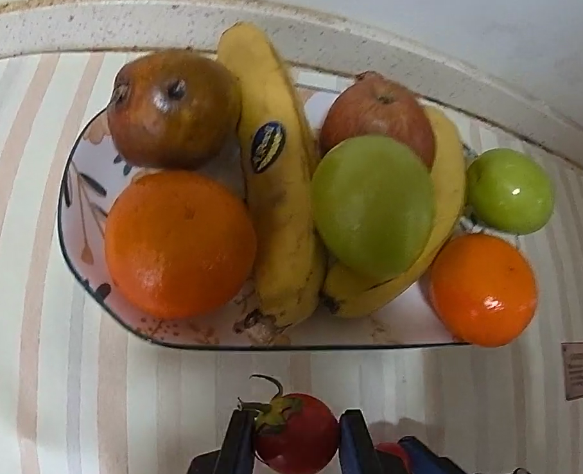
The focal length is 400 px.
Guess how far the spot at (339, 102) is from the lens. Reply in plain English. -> Its depth is about 7.8 in.
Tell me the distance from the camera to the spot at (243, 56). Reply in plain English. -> The depth is 7.8 in.
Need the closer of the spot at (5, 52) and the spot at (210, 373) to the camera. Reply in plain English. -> The spot at (210, 373), I think.
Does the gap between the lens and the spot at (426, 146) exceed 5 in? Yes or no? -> yes
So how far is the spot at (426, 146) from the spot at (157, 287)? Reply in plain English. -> approx 5.7 in
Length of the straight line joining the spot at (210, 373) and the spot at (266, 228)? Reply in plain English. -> Estimated: 3.0 in.
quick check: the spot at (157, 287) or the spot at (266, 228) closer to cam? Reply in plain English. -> The spot at (157, 287), it seems.
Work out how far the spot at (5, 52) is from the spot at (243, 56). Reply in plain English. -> ~7.5 in
